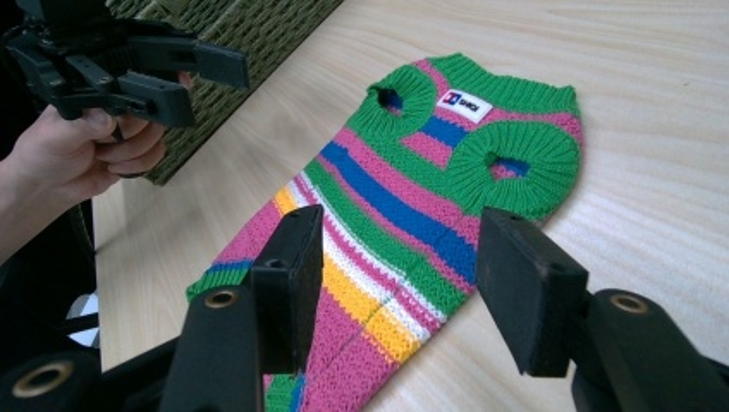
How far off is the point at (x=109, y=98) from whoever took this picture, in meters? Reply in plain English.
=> About 0.209 m from the camera.
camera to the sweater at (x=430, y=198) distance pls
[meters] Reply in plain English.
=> About 0.208 m from the camera.
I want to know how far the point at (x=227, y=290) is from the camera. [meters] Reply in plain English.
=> Around 0.070 m.
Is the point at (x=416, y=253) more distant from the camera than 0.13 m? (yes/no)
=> yes
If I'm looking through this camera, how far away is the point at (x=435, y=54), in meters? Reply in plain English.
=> The point at (x=435, y=54) sits about 0.284 m away.
